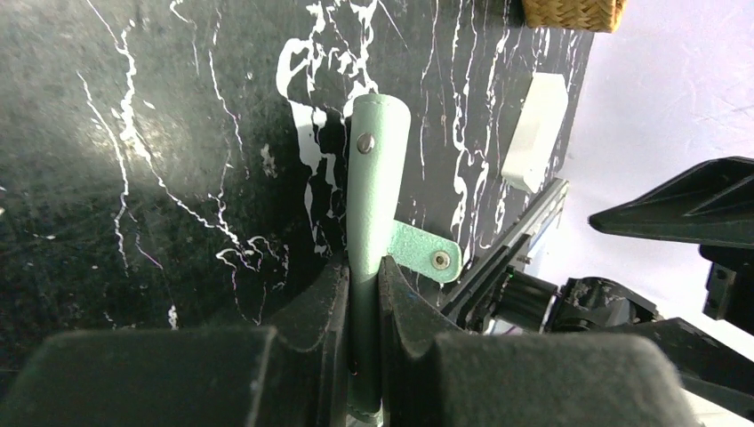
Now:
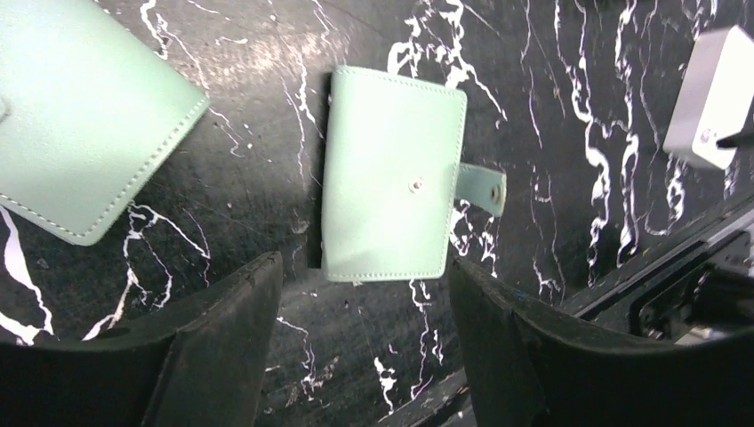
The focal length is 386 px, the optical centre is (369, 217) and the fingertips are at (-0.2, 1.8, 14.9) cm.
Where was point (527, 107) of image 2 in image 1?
[419, 135]
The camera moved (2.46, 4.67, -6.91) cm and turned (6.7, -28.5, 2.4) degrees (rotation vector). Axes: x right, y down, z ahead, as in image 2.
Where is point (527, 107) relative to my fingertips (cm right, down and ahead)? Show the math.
Same point in image 1: (419, 135)
Lens distortion: small
Without the rotation = (419, 135) rotated by (-6.7, 28.5, -2.4) degrees = (641, 163)
Disparity in x = 641 - 527 = 114 px
Pixels from centre = 641 - 369 = 272 px
Depth = (focal length · move right - pixels from centre · move ahead) / disparity = (386 · 2.46 - 272 · (-6.91)) / 114 = (949.56 - (-1879.52)) / 114 = 2829.08 / 114 = 24.8 cm
Right of the camera = (x - centre x) · depth / focal length = (527 - 369) · 24.8 / 386 = 10.2 cm
Down from the camera = (y - centre y) · depth / focal length = (107 - 217) · 24.8 / 386 = -7.1 cm
From the fingertips = (right, down, depth) - fingertips = (10.2, -7.1, 24.8) - (-0.2, 1.8, 14.9) = (10.4, -8.9, 9.9) cm
Would the fingertips close on that exact spot? no
